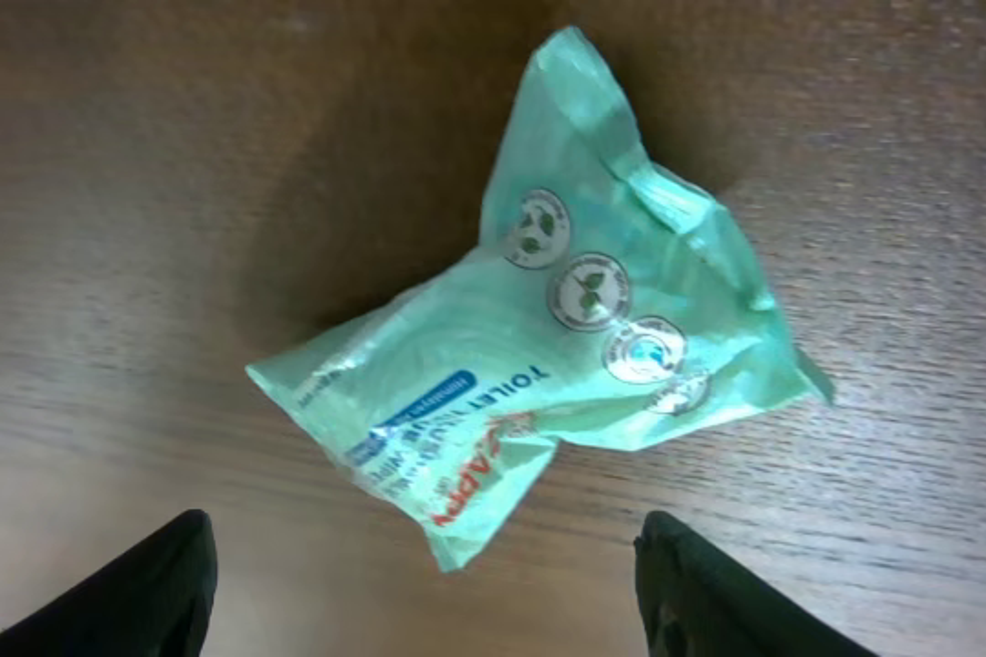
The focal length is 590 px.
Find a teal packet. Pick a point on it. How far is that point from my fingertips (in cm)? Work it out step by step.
Where the fingertips would meet: pixel (417, 543), depth ≈ 9.5 cm
Teal packet: pixel (596, 336), depth ≈ 10.8 cm
Forward = object depth − fingertip depth = 10.8 − 9.5 = 1.3 cm
Right of the fingertips ≈ 3.3 cm
Down from the fingertips ≈ -3.3 cm
Distance = √(forward² + right² + down²) = √(1.3² + 3.3² + (-3.3)²) = 4.8 cm
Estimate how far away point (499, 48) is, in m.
0.124
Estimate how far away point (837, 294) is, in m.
0.133
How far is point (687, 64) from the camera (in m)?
0.117
